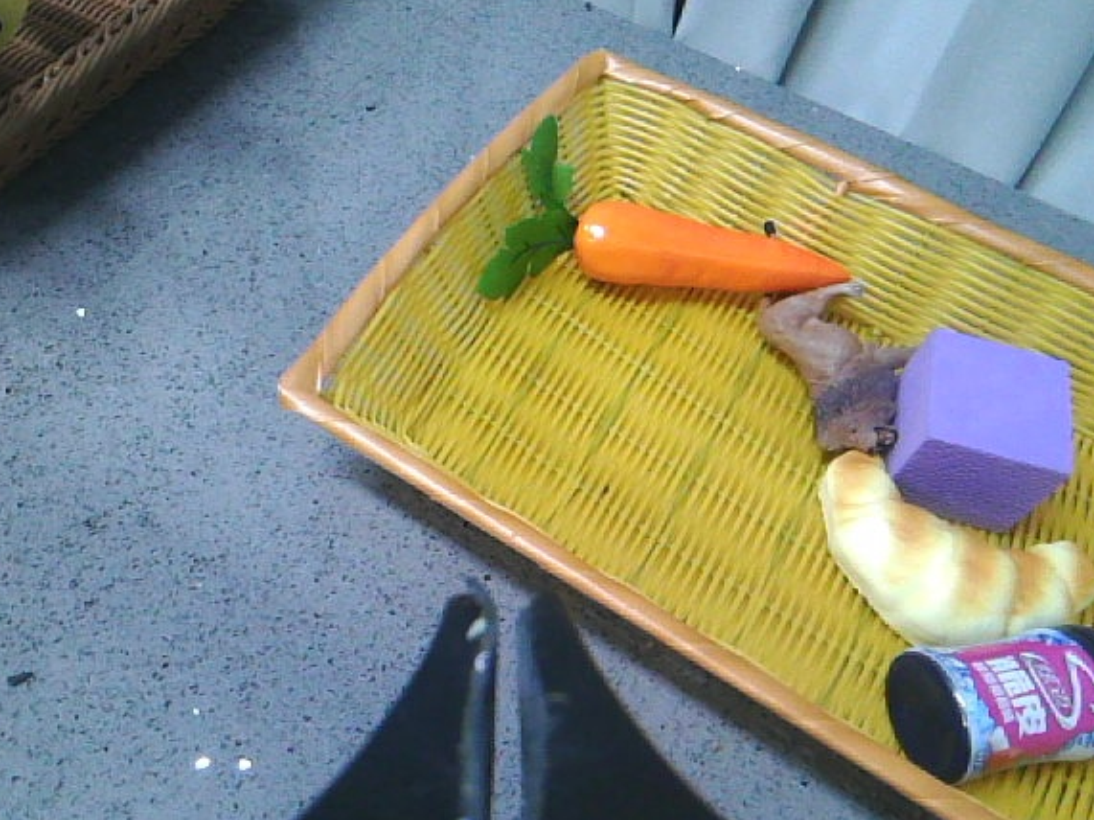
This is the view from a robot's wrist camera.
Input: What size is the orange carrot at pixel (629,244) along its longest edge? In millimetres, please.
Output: 126 millimetres
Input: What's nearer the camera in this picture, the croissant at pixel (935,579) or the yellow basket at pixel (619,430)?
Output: The croissant
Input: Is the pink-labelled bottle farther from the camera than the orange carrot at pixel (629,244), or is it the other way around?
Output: The orange carrot
